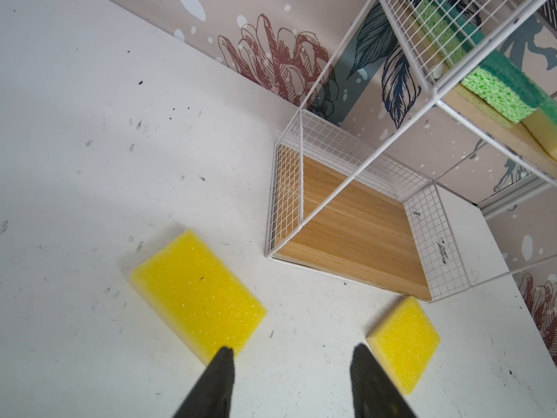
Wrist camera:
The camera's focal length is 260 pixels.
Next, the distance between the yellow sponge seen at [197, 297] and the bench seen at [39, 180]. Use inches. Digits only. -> 7.1
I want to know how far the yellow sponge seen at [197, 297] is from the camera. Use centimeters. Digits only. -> 24.8
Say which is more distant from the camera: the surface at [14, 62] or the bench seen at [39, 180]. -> surface at [14, 62]
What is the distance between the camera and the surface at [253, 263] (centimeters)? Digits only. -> 31.8
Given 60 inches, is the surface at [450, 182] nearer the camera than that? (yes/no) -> yes
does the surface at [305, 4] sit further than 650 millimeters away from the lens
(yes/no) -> no
